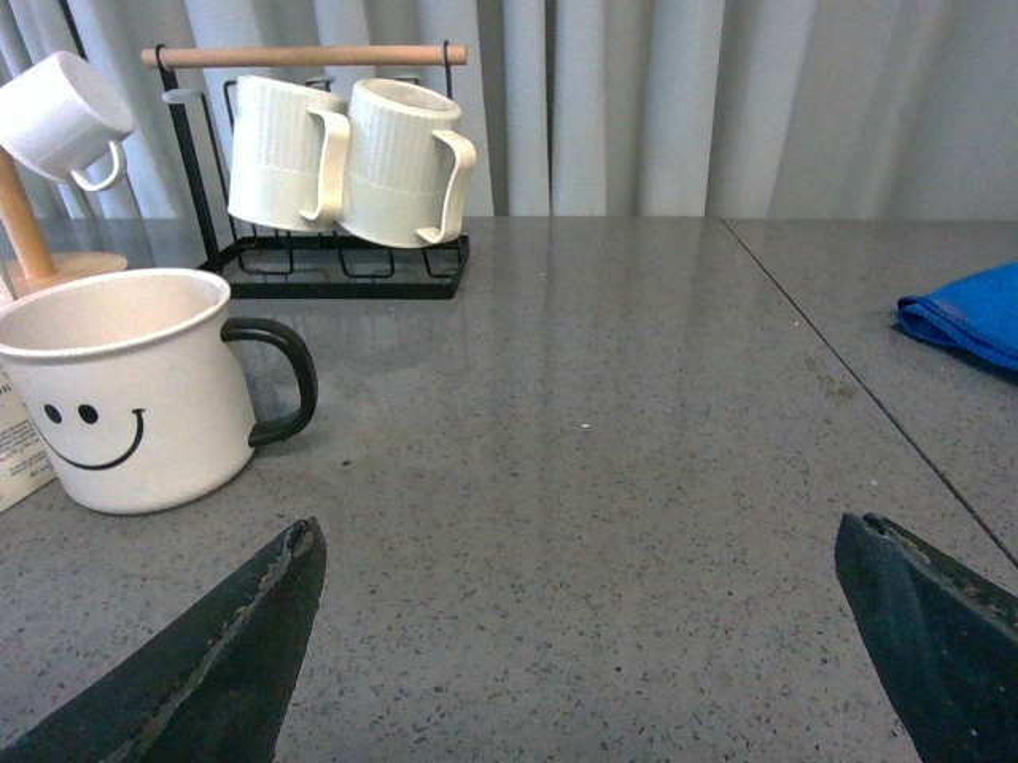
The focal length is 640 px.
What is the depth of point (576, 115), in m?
0.676
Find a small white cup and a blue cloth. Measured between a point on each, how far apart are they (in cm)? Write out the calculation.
Small white cup: pixel (291, 127), depth ≈ 43.0 cm
Blue cloth: pixel (971, 313), depth ≈ 40.9 cm
Offset across the image ≈ 46.7 cm
Depth offset = 43.0 − 40.9 = 2.1 cm
Distance = √(offset across the image² + depth offset²) = √(46.7² + 2.1²) = 46.7 cm
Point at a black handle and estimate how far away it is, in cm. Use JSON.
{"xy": [260, 329], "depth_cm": 28.4}
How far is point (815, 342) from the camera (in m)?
0.430
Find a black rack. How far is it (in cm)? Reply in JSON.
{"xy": [280, 263], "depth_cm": 58.4}
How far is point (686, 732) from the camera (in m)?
0.196
